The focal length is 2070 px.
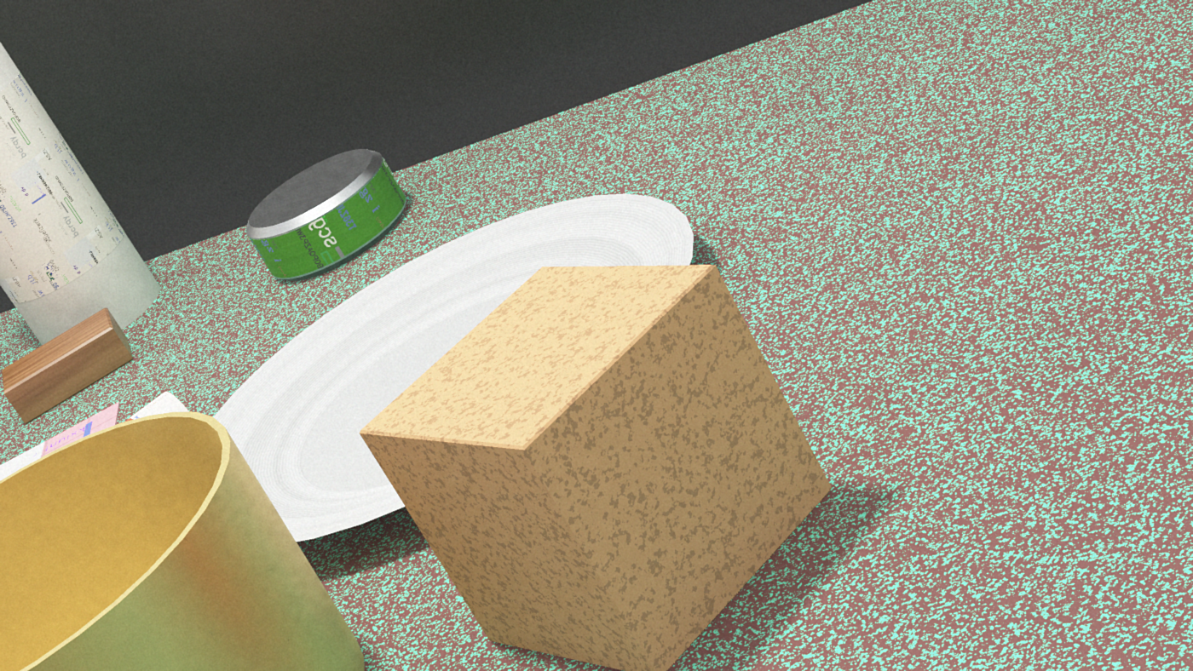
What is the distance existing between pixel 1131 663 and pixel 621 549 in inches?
6.19

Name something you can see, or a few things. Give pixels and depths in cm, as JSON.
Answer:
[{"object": "box", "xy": [602, 462], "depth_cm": 61.5}, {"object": "block", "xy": [66, 365], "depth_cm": 112.6}]

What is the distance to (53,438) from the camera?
3.562 feet

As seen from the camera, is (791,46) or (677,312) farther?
(791,46)

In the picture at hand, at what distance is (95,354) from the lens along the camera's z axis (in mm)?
1129

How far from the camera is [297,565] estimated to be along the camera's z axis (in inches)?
27.57

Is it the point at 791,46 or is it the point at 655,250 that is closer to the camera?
the point at 655,250

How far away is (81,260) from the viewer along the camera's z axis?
1.176 m

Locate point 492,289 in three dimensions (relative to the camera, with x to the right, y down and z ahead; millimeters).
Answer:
(-48, -21, 955)

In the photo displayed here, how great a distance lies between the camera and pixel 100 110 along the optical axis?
4.456 ft

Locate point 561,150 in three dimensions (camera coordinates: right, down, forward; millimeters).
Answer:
(-19, -98, 1095)

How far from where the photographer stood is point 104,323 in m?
1.139

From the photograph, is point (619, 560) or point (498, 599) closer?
point (619, 560)

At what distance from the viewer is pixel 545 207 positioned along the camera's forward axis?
3.197 ft

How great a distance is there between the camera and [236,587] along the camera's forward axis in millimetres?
658

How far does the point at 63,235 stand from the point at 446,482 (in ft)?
1.944

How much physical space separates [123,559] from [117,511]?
0.021 metres

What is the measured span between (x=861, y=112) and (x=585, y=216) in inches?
5.27
